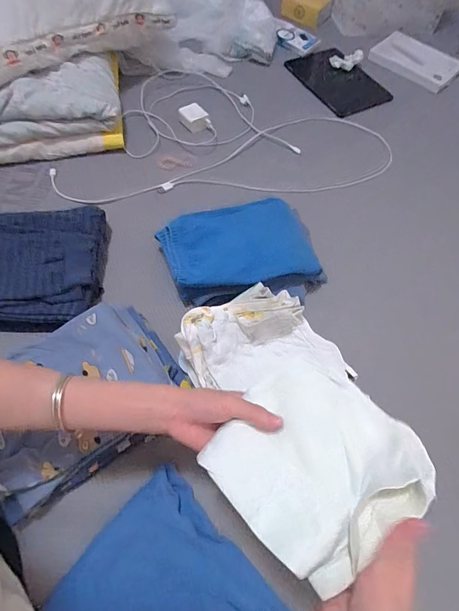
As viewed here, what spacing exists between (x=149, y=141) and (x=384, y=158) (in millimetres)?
534

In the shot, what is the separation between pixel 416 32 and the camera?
1.05 m

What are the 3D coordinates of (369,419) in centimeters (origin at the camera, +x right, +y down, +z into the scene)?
(13.8, 11.2, 35.8)

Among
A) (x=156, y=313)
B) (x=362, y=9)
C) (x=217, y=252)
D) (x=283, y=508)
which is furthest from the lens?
(x=362, y=9)

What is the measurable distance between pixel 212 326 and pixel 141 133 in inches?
21.60

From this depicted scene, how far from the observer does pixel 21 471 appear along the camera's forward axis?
414 mm

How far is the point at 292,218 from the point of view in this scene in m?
0.64

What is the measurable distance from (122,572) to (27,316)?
364 millimetres

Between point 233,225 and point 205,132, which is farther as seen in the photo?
point 205,132

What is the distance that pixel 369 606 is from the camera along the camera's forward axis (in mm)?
244

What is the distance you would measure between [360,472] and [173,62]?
0.92 m

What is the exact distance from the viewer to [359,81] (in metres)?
0.99

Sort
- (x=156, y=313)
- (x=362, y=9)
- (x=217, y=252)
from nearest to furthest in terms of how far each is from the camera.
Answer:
(x=217, y=252) → (x=156, y=313) → (x=362, y=9)

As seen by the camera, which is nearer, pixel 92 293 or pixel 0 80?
pixel 92 293

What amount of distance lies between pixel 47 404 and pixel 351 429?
0.952 feet

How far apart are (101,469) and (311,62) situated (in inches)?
43.43

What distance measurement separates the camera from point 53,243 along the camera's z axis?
58.5cm

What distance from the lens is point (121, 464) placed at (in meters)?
0.48

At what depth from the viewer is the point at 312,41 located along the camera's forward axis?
1.02 metres

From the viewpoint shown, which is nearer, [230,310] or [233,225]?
[230,310]

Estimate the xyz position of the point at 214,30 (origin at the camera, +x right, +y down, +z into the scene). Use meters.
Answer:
(-0.041, -0.762, 1.007)

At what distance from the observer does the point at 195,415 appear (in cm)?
35.9

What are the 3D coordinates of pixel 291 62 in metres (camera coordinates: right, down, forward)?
(0.171, -0.669, 0.997)
